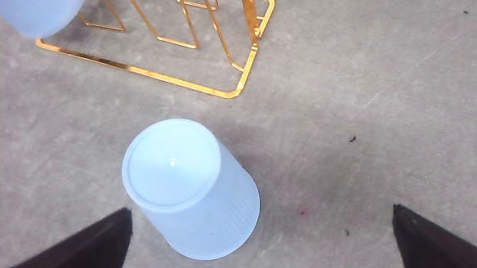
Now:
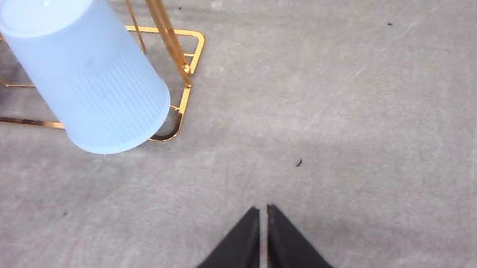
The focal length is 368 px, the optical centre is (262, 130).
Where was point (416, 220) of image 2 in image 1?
[459, 210]
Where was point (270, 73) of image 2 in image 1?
[336, 46]
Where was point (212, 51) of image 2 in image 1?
[281, 16]
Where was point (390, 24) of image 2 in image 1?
[465, 12]
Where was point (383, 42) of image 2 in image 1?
[456, 30]
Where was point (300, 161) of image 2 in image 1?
[354, 137]
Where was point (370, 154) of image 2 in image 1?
[424, 140]
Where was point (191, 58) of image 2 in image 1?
[260, 21]
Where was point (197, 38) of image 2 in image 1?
[268, 1]
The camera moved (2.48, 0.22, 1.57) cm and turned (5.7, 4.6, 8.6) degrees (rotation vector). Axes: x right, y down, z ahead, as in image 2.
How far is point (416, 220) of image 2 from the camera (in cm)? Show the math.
Same point in image 1: (459, 210)
Lens distortion: small
With the camera's turn undone = (459, 210) rotated by (-5.7, -4.6, -8.6) degrees = (439, 217)
Disparity in x = 439 - 416 = 23 px
Pixels from centre = 439 - 262 = 177 px
Depth = (focal length · move right - pixels from centre · move ahead) / disparity = (368 · 2.48 - 177 · 1.57) / 23 = (912.64 - 277.89) / 23 = 634.75 / 23 = 27.6 cm
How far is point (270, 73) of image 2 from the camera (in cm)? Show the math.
Same point in image 1: (336, 46)
Lens distortion: small
With the camera's turn undone = (336, 46) rotated by (-5.7, -4.6, -8.6) degrees = (294, 77)
Disparity in x = 294 - 270 = 24 px
Pixels from centre = 294 - 262 = 32 px
Depth = (focal length · move right - pixels from centre · move ahead) / disparity = (368 · 2.48 - 32 · 1.57) / 24 = (912.64 - 50.24) / 24 = 862.4 / 24 = 35.9 cm
